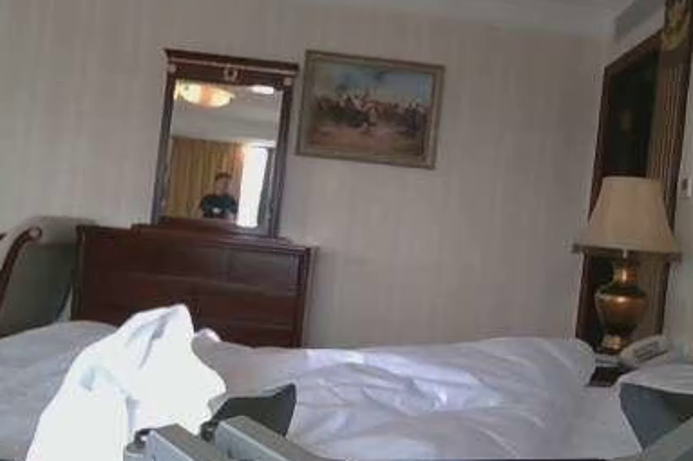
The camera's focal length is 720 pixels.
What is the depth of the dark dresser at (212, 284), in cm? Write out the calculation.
Real size ≈ 111.8 cm
Endpoints: (79, 264), (306, 298)
Size in the image = √((306 - 79)² + (298 - 264)²) = 230 px
Depth = focal length × real size / size in the image = 720 × 111.8 / 230 = 350.0 cm
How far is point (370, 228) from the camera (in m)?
4.054
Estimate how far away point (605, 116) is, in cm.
400.7
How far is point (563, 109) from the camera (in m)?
4.137
